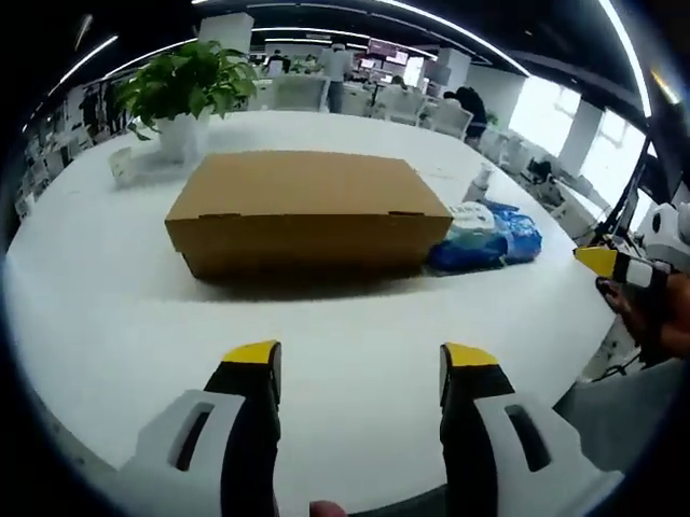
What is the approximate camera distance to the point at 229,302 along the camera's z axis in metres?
0.21

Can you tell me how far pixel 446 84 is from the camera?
9.716 feet

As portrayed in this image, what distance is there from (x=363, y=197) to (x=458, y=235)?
0.14m

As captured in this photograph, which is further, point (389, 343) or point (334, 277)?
point (334, 277)

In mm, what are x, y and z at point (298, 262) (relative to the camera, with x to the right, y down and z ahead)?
(-59, 12, 235)

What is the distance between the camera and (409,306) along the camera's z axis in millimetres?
250

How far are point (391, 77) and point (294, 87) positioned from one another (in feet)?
7.15

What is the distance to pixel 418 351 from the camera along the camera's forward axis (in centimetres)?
21.0

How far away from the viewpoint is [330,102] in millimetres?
2441

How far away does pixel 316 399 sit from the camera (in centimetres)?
16.2

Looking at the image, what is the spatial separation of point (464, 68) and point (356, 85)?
466.4 cm

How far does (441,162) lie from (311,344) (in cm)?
66.6

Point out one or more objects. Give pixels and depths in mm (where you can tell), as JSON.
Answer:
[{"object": "white table", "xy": [128, 311]}, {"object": "closed brown cardboard shoe box", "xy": [304, 210], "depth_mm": 192}, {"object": "blue wipe packs", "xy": [482, 234], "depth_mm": 283}, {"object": "potted green plant", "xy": [177, 92]}]

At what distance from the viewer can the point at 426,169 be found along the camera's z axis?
569 millimetres

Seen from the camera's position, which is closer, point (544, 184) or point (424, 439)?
point (424, 439)

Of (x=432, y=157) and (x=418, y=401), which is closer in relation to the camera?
(x=418, y=401)

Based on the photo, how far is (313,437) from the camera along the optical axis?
13.6 centimetres

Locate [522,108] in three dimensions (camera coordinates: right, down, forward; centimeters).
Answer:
(400.2, -339.6, 353.7)
